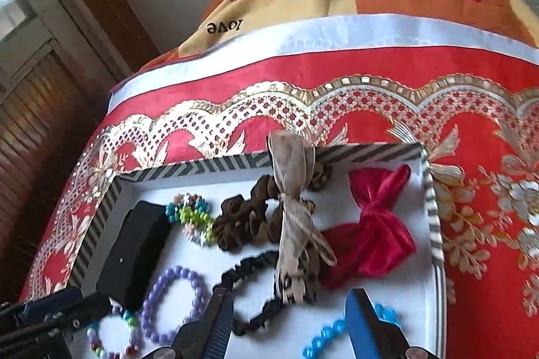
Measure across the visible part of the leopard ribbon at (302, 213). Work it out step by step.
True size ≈ 11.9 cm
Edge pixels: (298, 134), (307, 296)
Size in the image = √((307 − 298)² + (296 − 134)²) = 162 px
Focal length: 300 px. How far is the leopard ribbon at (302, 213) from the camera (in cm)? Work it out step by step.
Distance = focal length × true size / size in the image = 300 × 11.9 / 162 = 22.0 cm
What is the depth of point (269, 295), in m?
0.226
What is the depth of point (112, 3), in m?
0.524
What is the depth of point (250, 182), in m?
0.293
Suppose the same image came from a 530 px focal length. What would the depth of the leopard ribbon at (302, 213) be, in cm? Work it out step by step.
Distance = focal length × true size / size in the image = 530 × 11.9 / 162 = 38.9 cm
